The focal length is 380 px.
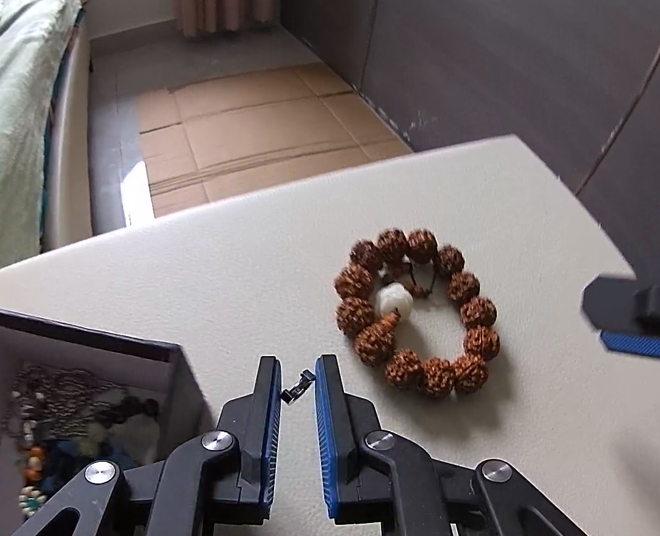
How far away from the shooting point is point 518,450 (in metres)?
0.16

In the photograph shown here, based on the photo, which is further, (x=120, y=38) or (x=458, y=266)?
(x=120, y=38)

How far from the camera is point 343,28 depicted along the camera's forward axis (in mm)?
1043

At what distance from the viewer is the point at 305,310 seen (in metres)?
0.19

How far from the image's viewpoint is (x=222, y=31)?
51.83 inches

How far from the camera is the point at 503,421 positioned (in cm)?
16.5

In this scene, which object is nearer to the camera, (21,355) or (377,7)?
(21,355)

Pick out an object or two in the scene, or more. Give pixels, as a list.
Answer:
- brown rough-bead bracelet [417, 313]
- white table [509, 457]

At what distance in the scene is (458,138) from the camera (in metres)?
0.82

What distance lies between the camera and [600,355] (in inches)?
7.53

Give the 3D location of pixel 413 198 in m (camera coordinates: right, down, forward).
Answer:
(0.055, -0.045, 0.241)

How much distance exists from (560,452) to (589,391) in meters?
0.04

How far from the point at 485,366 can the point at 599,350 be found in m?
0.10

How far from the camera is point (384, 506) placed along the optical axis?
6.5 cm

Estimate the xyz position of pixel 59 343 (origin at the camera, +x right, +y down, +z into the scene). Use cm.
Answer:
(-10.0, 2.9, 11.4)

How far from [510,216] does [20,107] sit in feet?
1.67

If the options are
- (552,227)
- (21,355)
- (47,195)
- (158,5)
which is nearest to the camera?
(21,355)

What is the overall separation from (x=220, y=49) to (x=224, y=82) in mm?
284
